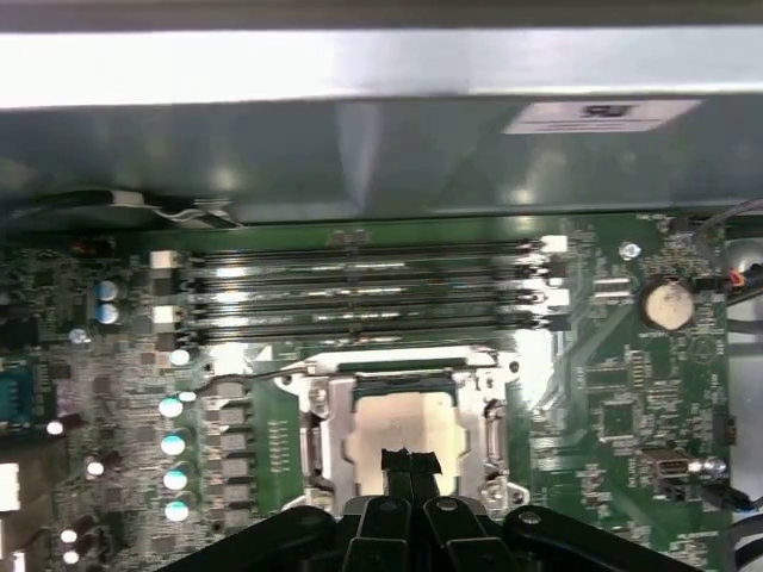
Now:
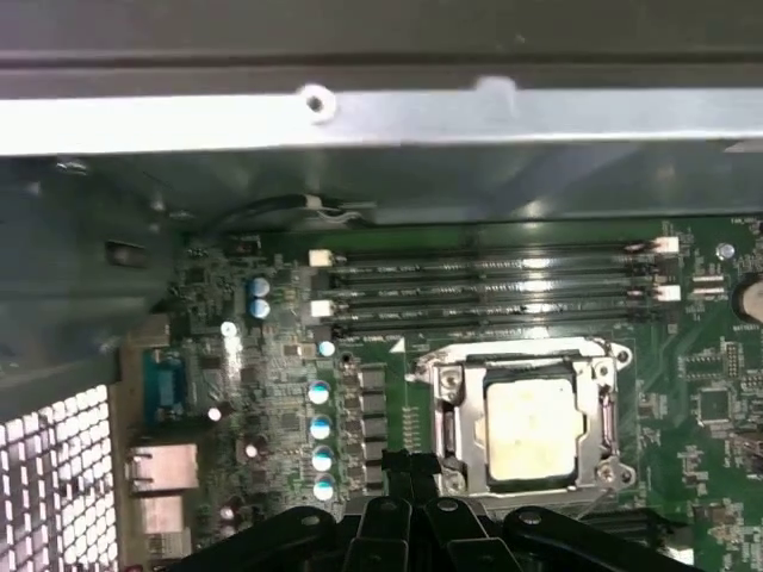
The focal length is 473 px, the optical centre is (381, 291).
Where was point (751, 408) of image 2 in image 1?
[659, 422]
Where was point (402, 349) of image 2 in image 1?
[268, 358]
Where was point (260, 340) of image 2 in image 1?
[115, 347]
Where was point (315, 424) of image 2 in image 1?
[166, 439]
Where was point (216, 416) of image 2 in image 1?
[56, 429]
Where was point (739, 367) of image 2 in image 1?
[646, 378]
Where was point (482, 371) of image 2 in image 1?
[351, 382]
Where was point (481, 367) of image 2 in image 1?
[350, 378]
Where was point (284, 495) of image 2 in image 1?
[141, 514]
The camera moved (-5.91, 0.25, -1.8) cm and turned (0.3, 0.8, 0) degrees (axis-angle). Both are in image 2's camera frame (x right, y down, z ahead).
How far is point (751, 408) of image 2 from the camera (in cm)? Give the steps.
Same point in image 1: (659, 422)
Lens distortion: small
Corrected for the turn = (659, 422) rotated by (-0.3, -0.8, 0) degrees = (651, 424)
Shift in x = 651 - 751 = -100 px
Pixels from centre = 651 - 381 = 270 px
Depth = (focal length * move right - pixels from centre * move ahead) / shift = (473 * (-5.91) - 270 * (-1.8)) / (-100) = (-2795.43 - (-486)) / (-100) = -2309.43 / (-100) = 23.1 cm
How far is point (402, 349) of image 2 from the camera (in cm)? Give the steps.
Same point in image 1: (268, 358)
Lens distortion: small
Corrected for the turn = (268, 358) rotated by (-0.3, -0.8, 0) degrees = (261, 361)
Shift in x = 261 - 402 = -141 px
Pixels from centre = 261 - 381 = -120 px
Depth = (focal length * move right - pixels from centre * move ahead) / shift = (473 * (-5.91) - (-120) * (-1.8)) / (-141) = (-2795.43 - 216) / (-141) = -3011.43 / (-141) = 21.4 cm
